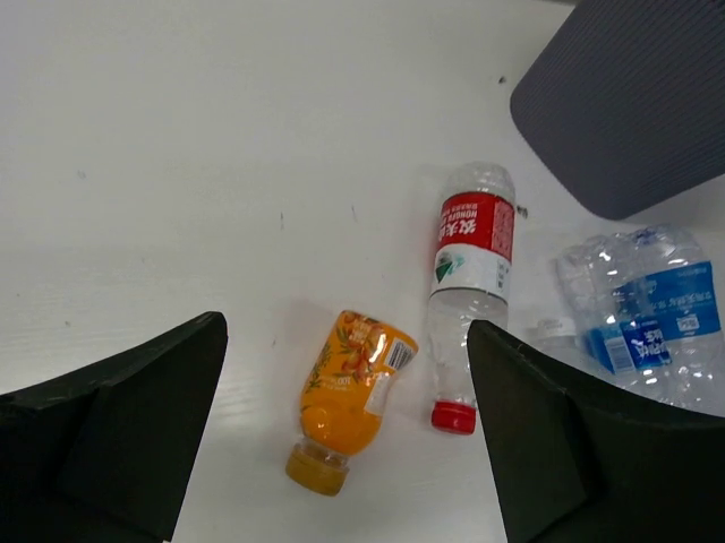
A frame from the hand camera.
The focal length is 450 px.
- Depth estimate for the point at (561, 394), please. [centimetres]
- around 8.1 centimetres
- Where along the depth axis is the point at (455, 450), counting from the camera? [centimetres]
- around 34.9 centimetres
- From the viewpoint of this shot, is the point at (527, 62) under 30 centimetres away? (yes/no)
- no
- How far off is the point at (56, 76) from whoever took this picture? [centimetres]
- around 35.4 centimetres
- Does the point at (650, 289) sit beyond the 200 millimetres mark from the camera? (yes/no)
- yes
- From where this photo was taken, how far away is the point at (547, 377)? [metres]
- around 0.091 metres
